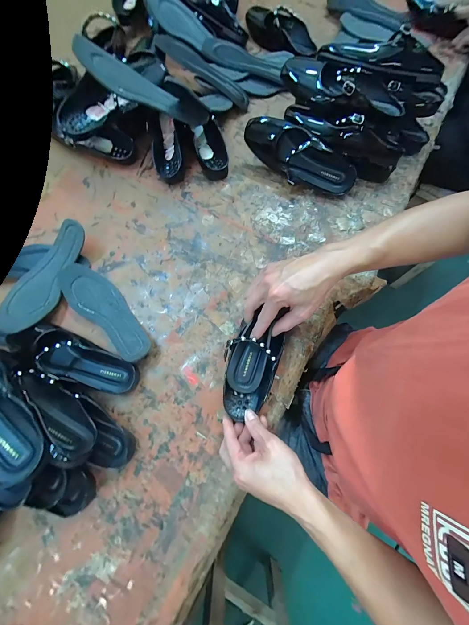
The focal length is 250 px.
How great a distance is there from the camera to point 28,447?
0.958 feet

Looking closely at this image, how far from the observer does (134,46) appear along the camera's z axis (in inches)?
25.36

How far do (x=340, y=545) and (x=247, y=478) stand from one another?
114 mm

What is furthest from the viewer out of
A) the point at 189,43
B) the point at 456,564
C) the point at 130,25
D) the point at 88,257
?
the point at 130,25

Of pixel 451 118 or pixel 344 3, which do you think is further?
pixel 451 118

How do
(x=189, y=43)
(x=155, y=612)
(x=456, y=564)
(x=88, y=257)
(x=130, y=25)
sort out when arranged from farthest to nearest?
(x=130, y=25), (x=189, y=43), (x=88, y=257), (x=155, y=612), (x=456, y=564)

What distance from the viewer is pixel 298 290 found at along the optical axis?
32.3 centimetres

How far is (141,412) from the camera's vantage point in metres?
0.413

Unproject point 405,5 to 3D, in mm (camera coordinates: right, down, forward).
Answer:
(423, -757, 621)

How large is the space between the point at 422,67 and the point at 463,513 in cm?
65.5

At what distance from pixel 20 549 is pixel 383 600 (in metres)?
0.470

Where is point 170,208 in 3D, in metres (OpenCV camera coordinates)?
(-0.131, -0.211, 0.512)

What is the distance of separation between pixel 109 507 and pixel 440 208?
61.8cm

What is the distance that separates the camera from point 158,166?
0.505m

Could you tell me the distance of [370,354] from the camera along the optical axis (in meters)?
0.373

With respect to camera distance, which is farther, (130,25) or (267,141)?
(130,25)

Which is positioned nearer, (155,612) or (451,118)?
(155,612)

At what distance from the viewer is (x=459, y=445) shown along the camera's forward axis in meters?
0.202

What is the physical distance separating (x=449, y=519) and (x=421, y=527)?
3.5 centimetres

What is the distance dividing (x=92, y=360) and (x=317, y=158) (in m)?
0.555

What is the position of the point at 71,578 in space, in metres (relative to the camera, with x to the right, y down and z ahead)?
(-0.228, 0.373, 0.353)

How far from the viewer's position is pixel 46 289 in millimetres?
446

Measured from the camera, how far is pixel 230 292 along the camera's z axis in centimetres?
46.7
